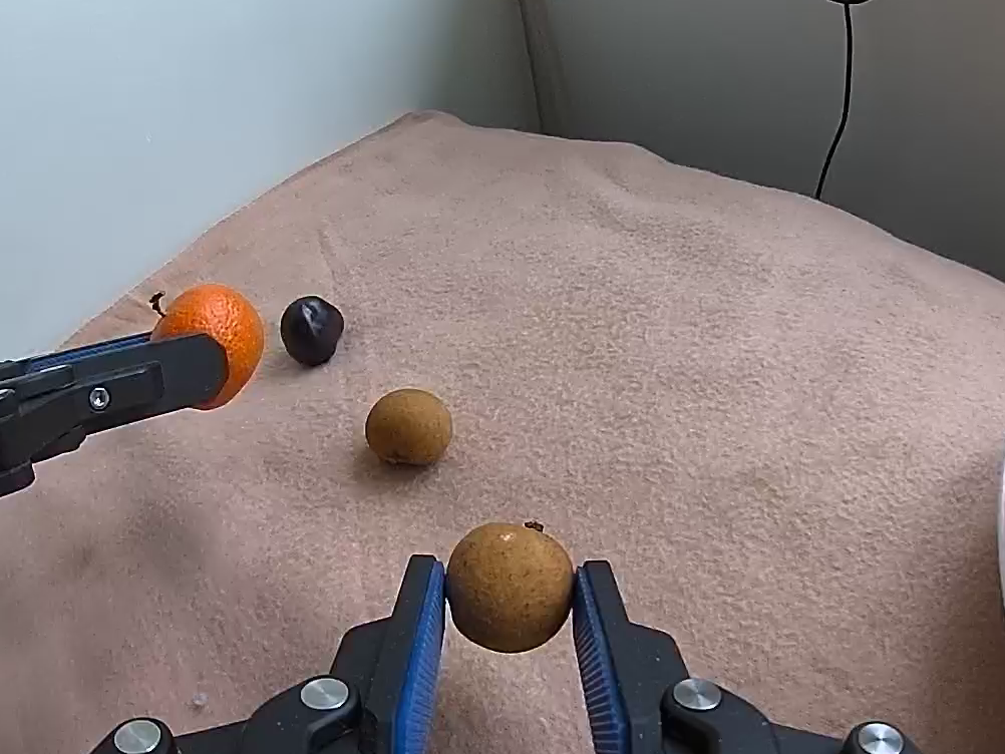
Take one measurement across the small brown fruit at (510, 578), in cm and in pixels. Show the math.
Physical size ≈ 2.5 cm
Opposite edges: (510, 523), (510, 652)
Apparent size = 652 − 523 = 129 px
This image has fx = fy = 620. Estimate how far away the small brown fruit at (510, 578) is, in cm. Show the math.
Depth = focal length × physical size ÷ apparent size = 620 × 2.5 ÷ 129 = 12.0 cm
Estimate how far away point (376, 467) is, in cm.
19.9
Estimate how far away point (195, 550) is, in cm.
18.5
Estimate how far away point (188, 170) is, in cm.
29.5
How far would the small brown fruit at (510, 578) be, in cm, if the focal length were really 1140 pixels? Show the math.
Depth = focal length × physical size ÷ apparent size = 1140 × 2.5 ÷ 129 = 22.1 cm
